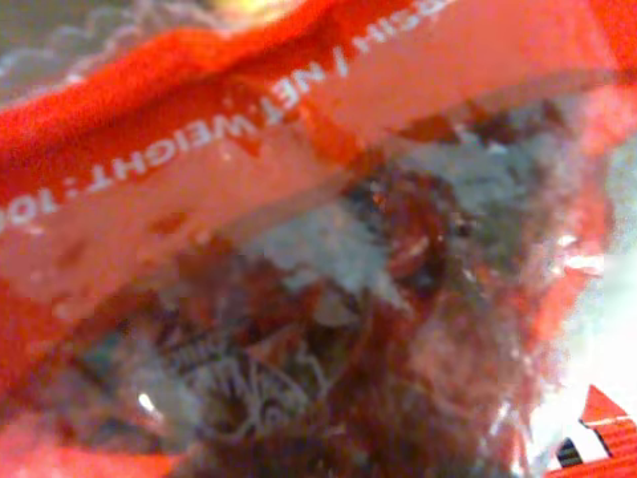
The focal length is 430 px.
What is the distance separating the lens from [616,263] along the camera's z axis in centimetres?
18.4

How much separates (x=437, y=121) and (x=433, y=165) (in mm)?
19

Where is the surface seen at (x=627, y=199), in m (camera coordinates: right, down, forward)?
(0.132, -0.017, 0.173)

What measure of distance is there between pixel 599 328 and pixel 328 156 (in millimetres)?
153

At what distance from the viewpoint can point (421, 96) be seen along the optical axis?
179mm

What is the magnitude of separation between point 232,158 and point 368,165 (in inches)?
2.32

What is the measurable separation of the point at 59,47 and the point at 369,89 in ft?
0.427

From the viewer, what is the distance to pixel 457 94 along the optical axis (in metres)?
0.178

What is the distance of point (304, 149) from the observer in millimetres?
188

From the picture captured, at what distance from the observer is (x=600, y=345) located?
0.655ft

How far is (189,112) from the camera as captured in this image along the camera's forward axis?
7.45 inches

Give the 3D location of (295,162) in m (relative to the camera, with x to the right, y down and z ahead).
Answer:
(-0.010, -0.033, 0.188)

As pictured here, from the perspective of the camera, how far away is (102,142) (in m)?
0.195

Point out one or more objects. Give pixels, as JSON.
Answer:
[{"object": "red snack bag", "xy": [323, 239]}]

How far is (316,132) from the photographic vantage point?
18.5cm
